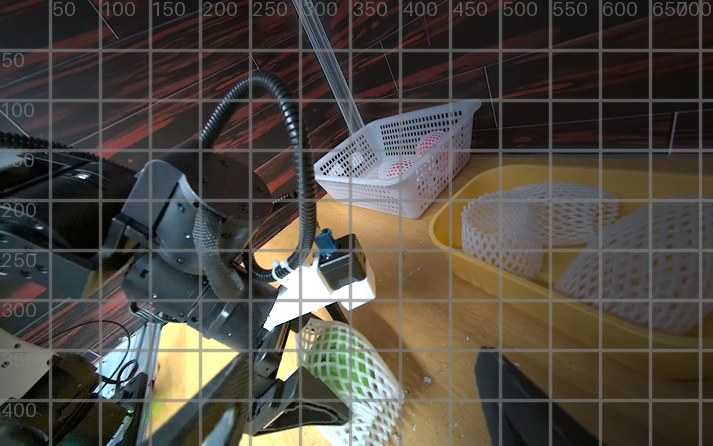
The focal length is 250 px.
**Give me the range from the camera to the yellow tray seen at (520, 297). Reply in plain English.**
Maybe 22.9 cm.

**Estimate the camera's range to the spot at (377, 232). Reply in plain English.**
Maybe 47.8 cm.

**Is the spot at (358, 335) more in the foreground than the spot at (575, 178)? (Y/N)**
Y

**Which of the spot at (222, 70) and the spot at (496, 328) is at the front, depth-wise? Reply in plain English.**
I'd say the spot at (496, 328).

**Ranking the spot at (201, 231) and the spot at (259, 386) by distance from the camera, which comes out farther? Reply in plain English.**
That's the spot at (259, 386).

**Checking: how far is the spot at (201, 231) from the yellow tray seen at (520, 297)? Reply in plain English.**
Around 25.9 cm.

